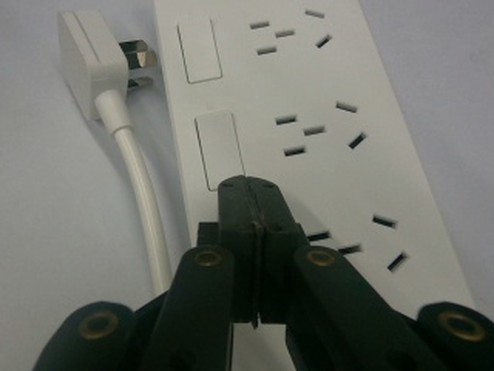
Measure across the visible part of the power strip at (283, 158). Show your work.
Actual size ≈ 8.4 cm
Edge pixels: (180, 176), (410, 137)
Apparent size = sqrt((410 - 180)^2 + (176 - 137)^2) = 233 px
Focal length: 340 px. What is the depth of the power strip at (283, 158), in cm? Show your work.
Distance from the camera = focal length * actual size / apparent size = 340 * 8.4 / 233 = 12.3 cm
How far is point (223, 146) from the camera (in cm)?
12.1
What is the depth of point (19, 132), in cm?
15.5
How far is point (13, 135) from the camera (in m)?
0.155
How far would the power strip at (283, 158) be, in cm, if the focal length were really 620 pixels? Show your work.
Distance from the camera = focal length * actual size / apparent size = 620 * 8.4 / 233 = 22.4 cm
